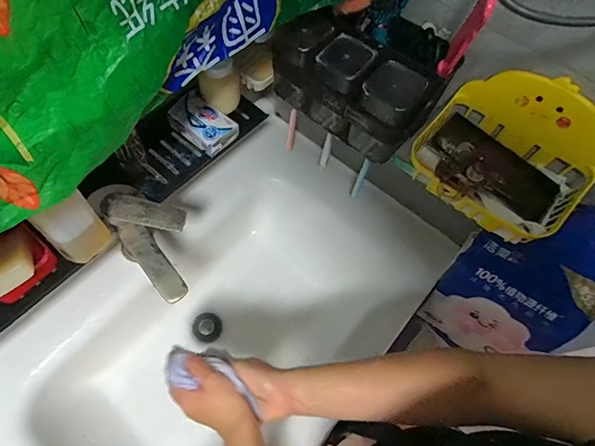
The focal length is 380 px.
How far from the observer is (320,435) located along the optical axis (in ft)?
1.775

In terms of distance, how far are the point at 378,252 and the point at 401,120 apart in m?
0.345

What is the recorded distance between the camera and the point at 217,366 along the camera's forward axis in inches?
18.34

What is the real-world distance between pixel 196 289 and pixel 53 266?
0.294m

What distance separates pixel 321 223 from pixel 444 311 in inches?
10.84

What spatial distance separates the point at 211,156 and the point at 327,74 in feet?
0.717

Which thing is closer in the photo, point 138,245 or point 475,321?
point 138,245

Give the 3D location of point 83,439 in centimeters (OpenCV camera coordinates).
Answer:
(-33.7, 33.9, 57.7)

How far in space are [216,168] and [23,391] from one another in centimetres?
50.7

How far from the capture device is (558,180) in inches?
20.55

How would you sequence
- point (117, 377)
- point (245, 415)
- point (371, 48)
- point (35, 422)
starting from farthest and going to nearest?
point (117, 377) → point (35, 422) → point (371, 48) → point (245, 415)

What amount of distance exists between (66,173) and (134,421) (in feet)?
1.749

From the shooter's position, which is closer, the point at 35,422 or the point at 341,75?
the point at 341,75

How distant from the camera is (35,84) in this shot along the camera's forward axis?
25.0 centimetres

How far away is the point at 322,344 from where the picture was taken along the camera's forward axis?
77.1 cm

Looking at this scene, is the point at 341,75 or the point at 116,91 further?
the point at 341,75

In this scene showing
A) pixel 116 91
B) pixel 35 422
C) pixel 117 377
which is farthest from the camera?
pixel 117 377

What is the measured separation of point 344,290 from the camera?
0.782 meters

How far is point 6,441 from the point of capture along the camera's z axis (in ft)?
1.693

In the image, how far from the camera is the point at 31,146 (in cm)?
27.3

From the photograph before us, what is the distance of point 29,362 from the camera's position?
0.579m

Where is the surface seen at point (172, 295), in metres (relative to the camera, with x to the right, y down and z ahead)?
(-0.171, 0.098, 0.508)

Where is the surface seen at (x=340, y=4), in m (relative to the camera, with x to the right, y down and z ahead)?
(0.048, -0.250, 0.434)
